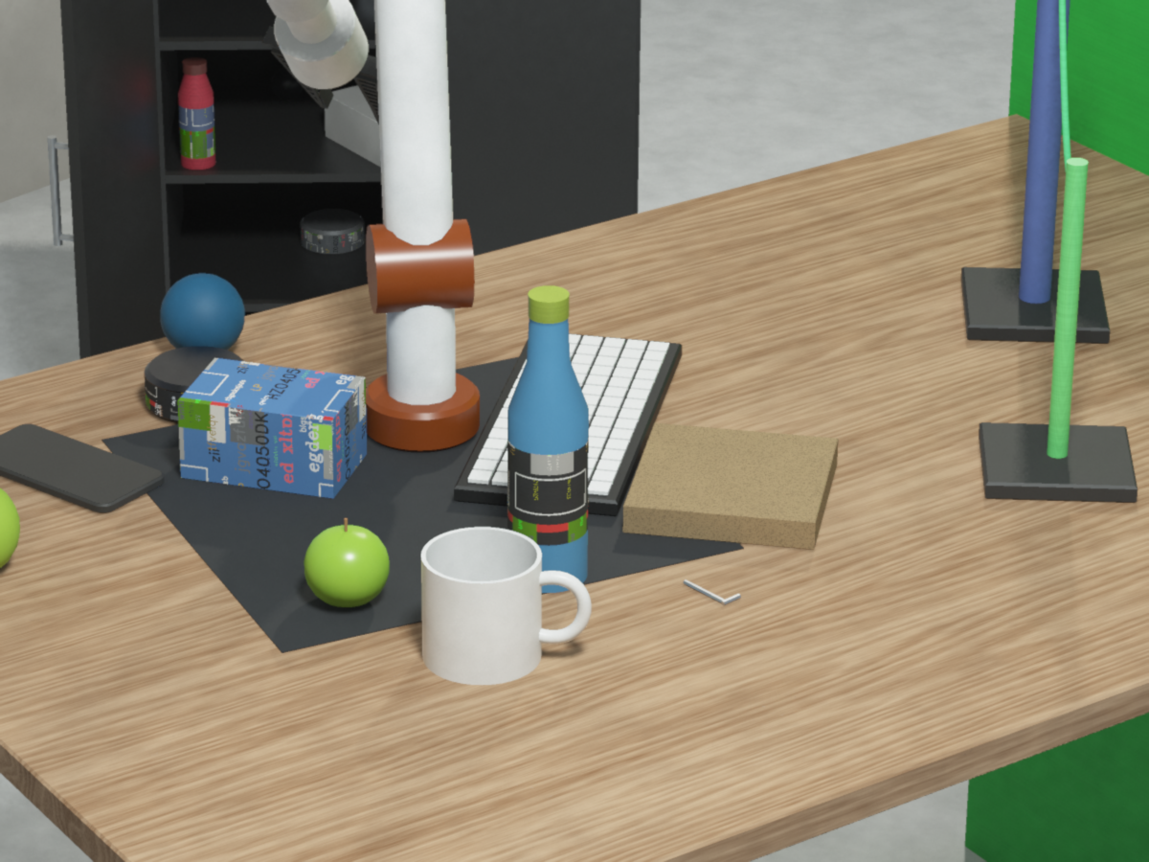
sensor-to-phone at column 73, row 469 distance - 303 cm
sensor-to-ball at column 202, row 312 distance - 320 cm
sensor-to-bottle at column 550, row 442 distance - 282 cm
sensor-to-box at column 732, row 486 distance - 298 cm
sensor-to-point column 478, row 627 distance - 273 cm
